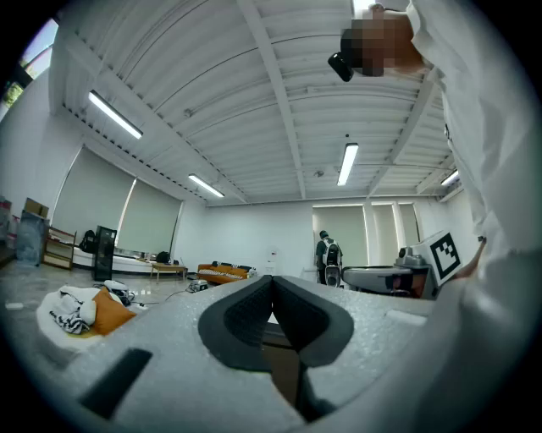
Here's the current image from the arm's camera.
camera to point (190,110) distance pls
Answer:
141.0cm.
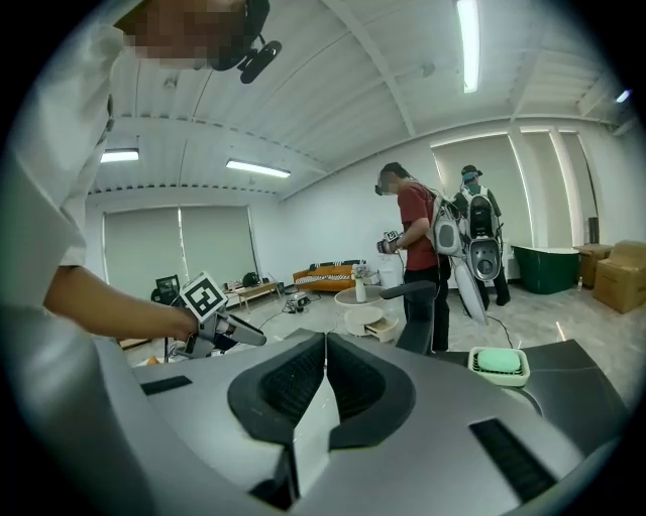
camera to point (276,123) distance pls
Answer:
167.8cm.
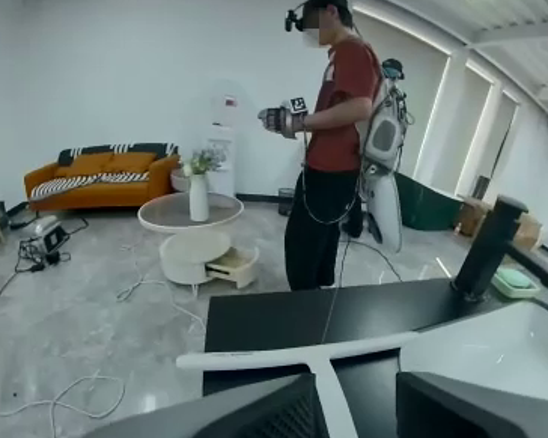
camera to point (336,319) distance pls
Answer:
24.7cm.
